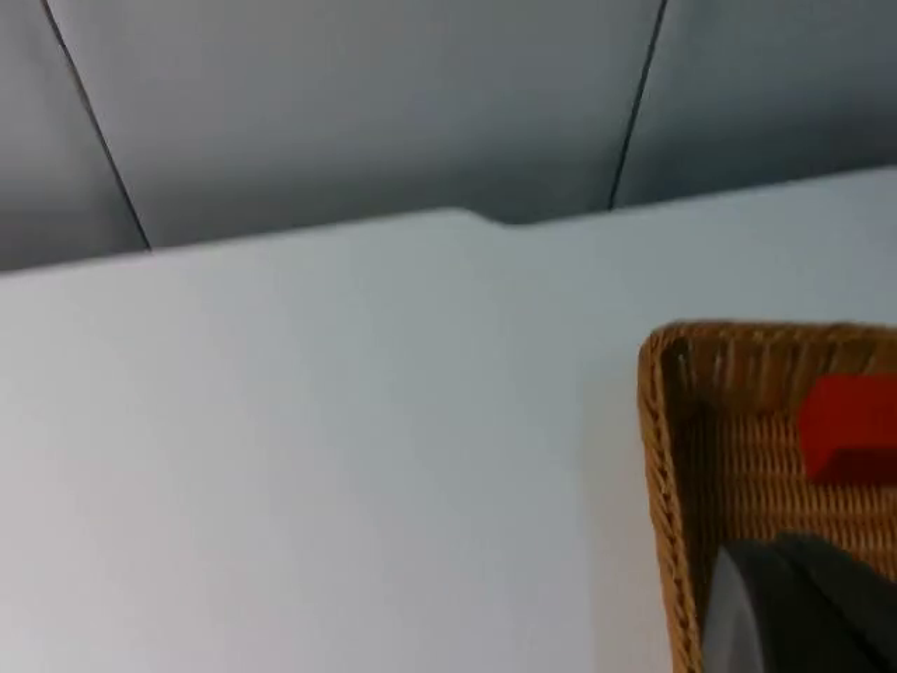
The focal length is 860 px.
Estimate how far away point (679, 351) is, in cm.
56.0
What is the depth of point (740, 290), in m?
0.661
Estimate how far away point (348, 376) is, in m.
0.619
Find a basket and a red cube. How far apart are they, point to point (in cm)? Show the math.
Basket: pixel (666, 463), depth ≈ 50.0 cm
Red cube: pixel (848, 426), depth ≈ 52.3 cm
Gap in the image plane ≈ 11.6 cm
Depth gap = 52.3 - 50.0 = 2.3 cm
Distance = sqrt(gap in the image plane^2 + depth gap^2) = sqrt(11.6^2 + 2.3^2) = 11.8 cm
